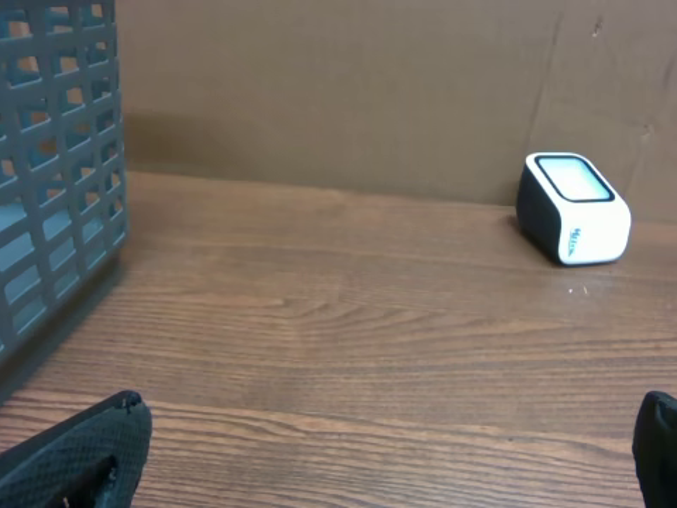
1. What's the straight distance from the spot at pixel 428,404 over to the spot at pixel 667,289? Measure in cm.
I get 31.5 centimetres.
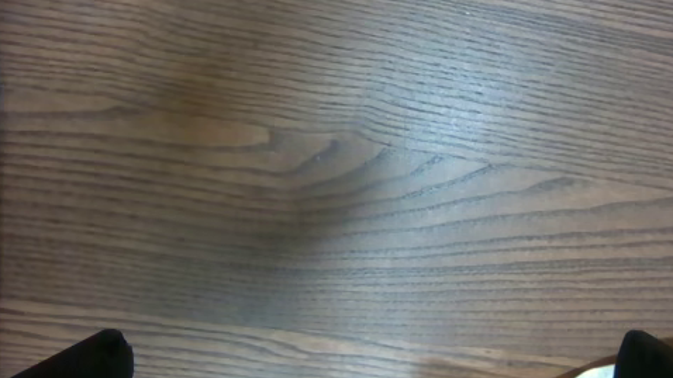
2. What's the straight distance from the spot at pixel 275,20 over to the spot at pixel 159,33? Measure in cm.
I get 6.3 centimetres.
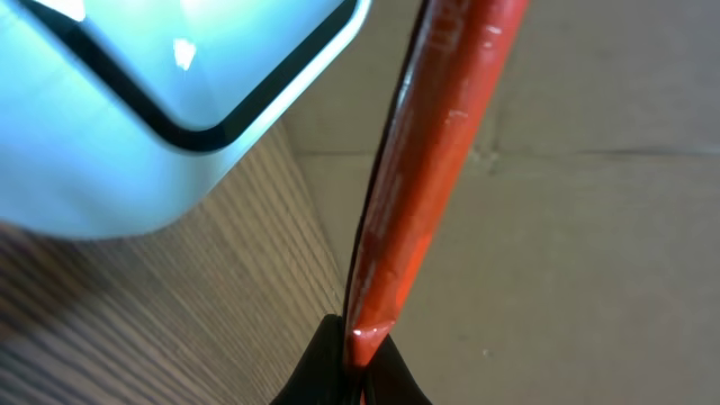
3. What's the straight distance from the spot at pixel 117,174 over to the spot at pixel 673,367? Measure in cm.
I get 30.3 centimetres.
